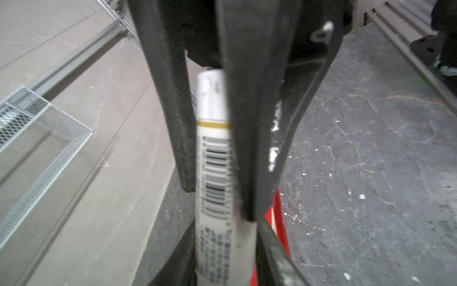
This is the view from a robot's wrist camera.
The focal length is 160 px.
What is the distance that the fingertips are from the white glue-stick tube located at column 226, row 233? 0.044 m from the fingertips.
